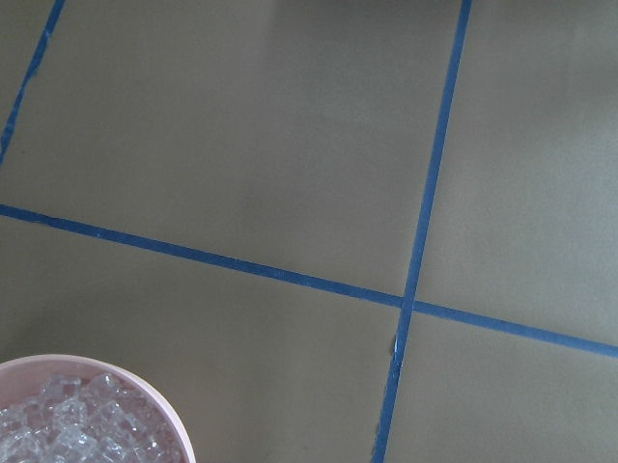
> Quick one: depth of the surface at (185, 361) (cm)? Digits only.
39.0
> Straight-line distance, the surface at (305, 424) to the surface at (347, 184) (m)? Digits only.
0.218
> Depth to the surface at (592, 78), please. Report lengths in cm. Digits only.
45.4
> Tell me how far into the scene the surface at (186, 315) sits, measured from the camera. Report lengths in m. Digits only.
0.397
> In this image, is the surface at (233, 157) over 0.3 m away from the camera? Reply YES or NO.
YES.
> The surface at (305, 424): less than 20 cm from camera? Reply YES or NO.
NO.
